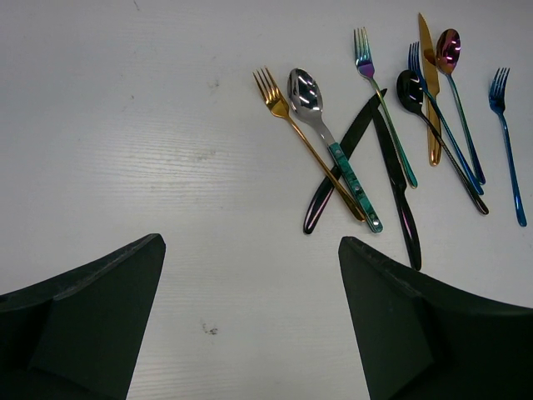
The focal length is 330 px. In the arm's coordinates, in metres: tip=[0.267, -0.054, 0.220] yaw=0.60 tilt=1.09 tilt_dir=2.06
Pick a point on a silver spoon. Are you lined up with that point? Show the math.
Silver spoon: pixel (304, 92)
Going straight down, the gripper lands at: (221, 258)
Gap right in the image ≈ 0.086 m
Gap up in the image ≈ 0.186 m
Image right, in the arm's axes = (cos(yaw), sin(yaw)) = (cos(0.60), sin(0.60)) = (0.825, 0.565)
Image up, in the arm's axes = (-sin(yaw), cos(yaw)) = (-0.565, 0.825)
Move = gap right * image right + gap up * image up = 0.086 * (0.825, 0.565) + 0.186 * (-0.565, 0.825) = (-0.034, 0.202) m
Goal = tip + move = (0.267, -0.054) + (-0.034, 0.202) = (0.233, 0.148) m
Length of the move = sqrt((-0.034)^2 + 0.202^2) = 0.205 m
Lined up (within 0.02 m)? 0.205 >= 0.02, so no
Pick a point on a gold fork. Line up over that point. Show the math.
Gold fork: pixel (276, 103)
Going straight down, the gripper lands at: (221, 258)
Gap right in the image ≈ 0.059 m
Gap up in the image ≈ 0.178 m
Image right, in the arm's axes = (cos(yaw), sin(yaw)) = (cos(0.60), sin(0.60)) = (0.825, 0.565)
Image up, in the arm's axes = (-sin(yaw), cos(yaw)) = (-0.565, 0.825)
Move = gap right * image right + gap up * image up = 0.059 * (0.825, 0.565) + 0.178 * (-0.565, 0.825) = (-0.052, 0.180) m
Goal = tip + move = (0.267, -0.054) + (-0.052, 0.180) = (0.215, 0.126) m
Length of the move = sqrt((-0.052)^2 + 0.180^2) = 0.187 m
Lined up before the move (within 0.02 m)? 0.187 >= 0.02, so no
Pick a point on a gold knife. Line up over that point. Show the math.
Gold knife: pixel (428, 53)
Going straight down, the gripper lands at: (221, 258)
Gap right in the image ≈ 0.266 m
Gap up in the image ≈ 0.271 m
Image right, in the arm's axes = (cos(yaw), sin(yaw)) = (cos(0.60), sin(0.60)) = (0.825, 0.565)
Image up, in the arm's axes = (-sin(yaw), cos(yaw)) = (-0.565, 0.825)
Move = gap right * image right + gap up * image up = 0.266 * (0.825, 0.565) + 0.271 * (-0.565, 0.825) = (0.066, 0.374) m
Goal = tip + move = (0.267, -0.054) + (0.066, 0.374) = (0.333, 0.320) m
Length of the move = sqrt(0.066^2 + 0.374^2) = 0.380 m
Lined up before the move (within 0.02 m)? 0.380 >= 0.02, so no
